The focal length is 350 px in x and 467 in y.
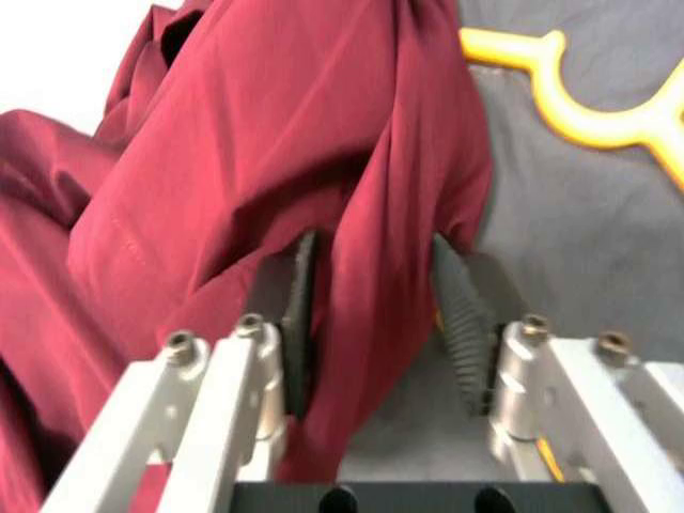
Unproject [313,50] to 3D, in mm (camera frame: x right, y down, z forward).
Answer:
(-8, -49, 109)

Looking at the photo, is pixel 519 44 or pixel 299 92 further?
pixel 519 44

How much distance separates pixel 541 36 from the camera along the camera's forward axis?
0.168 m

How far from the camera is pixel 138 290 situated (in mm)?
124

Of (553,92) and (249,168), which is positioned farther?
(553,92)

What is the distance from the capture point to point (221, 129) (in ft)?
0.368

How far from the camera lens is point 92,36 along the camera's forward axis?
0.396 metres

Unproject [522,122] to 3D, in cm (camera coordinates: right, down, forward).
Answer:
(8.7, -4.8, 16.2)

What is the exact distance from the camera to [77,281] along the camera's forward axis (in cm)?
13.1

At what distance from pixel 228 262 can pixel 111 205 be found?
0.045m

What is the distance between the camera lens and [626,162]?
0.461 ft

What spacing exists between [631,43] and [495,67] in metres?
0.055

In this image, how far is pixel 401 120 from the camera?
0.107 metres

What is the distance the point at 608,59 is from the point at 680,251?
0.070 m

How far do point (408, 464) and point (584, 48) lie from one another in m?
0.164

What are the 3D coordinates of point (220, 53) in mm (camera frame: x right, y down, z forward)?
(-37, -49, 109)

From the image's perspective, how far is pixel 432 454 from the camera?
14.9cm

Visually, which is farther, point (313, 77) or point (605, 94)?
point (605, 94)

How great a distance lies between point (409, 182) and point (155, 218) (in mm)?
87

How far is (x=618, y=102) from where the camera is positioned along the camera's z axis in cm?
14.7

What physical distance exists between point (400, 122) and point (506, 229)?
76mm
